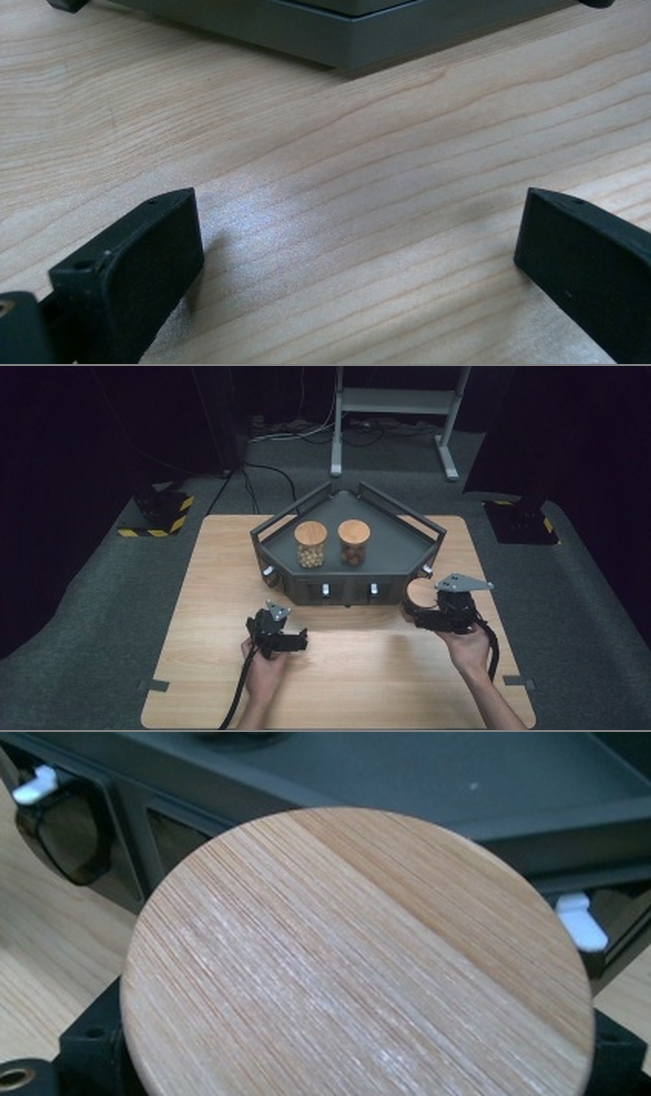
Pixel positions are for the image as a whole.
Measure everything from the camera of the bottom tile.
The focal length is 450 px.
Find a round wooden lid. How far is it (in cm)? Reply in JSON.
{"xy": [356, 1000], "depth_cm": 6.8}
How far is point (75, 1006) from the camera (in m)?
0.251
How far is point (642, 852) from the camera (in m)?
0.150
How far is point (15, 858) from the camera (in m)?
0.328
